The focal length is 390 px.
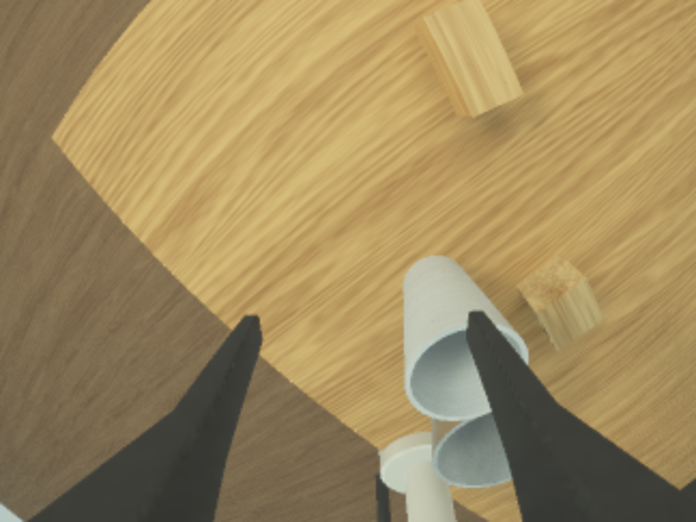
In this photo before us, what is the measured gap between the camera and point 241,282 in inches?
11.47

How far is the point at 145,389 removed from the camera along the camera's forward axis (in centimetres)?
133.0

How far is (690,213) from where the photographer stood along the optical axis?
0.843 feet

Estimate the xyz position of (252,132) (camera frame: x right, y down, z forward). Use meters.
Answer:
(-0.064, -0.085, 0.246)

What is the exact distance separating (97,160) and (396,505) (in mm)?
1874

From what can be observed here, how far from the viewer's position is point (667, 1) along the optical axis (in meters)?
0.19

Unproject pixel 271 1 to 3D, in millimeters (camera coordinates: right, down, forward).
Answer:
(-50, -166, 210)

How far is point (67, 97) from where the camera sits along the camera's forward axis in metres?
0.90

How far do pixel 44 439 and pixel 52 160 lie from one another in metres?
1.62

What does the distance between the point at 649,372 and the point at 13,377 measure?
228.1 cm

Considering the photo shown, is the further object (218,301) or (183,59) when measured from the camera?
(218,301)

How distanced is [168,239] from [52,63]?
1.12 m

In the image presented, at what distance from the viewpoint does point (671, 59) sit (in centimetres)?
20.6

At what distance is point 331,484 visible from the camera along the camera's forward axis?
152.5cm

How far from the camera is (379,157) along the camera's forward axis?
252 millimetres
